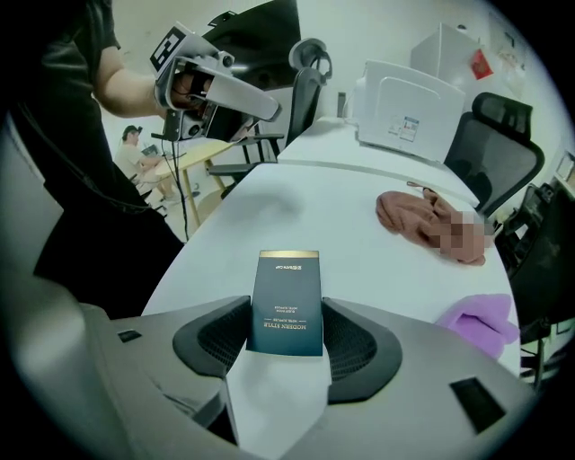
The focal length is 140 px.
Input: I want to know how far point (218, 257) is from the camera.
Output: Roughly 19.7 centimetres
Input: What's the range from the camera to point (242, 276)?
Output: Roughly 17.5 centimetres
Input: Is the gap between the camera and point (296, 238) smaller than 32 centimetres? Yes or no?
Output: Yes
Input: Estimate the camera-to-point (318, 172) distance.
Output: Roughly 32.0 centimetres
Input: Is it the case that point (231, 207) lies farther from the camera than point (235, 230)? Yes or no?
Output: Yes
